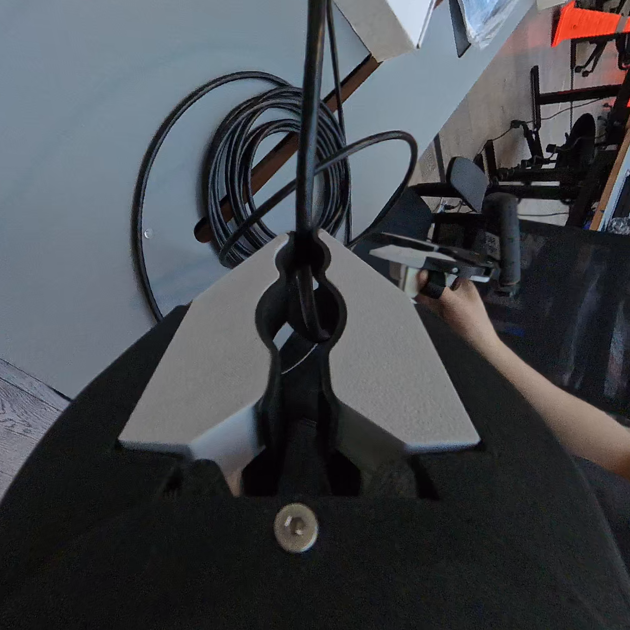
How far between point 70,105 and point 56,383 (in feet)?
0.62

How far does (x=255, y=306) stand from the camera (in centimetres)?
9.5

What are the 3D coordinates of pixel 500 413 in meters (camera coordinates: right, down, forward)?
(0.034, 0.018, 0.072)

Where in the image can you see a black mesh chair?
(583, 314)

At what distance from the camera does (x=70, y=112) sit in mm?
223

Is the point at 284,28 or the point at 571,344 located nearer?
the point at 284,28

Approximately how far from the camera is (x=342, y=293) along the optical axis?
0.327 ft

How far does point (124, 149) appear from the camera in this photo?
253 millimetres

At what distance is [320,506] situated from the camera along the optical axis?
0.06 m

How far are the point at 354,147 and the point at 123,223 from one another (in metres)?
0.22

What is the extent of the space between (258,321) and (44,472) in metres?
0.05

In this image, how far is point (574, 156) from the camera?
2.49 metres

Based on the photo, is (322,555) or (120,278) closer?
(322,555)

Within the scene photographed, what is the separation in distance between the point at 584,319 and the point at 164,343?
113.3cm

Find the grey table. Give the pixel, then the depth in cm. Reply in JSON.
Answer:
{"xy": [31, 40], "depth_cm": 19.9}

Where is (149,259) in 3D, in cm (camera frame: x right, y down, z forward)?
(-13.2, -4.6, 29.0)

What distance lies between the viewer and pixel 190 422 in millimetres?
70

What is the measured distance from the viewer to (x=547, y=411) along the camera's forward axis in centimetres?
45.3

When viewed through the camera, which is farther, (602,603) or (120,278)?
(120,278)
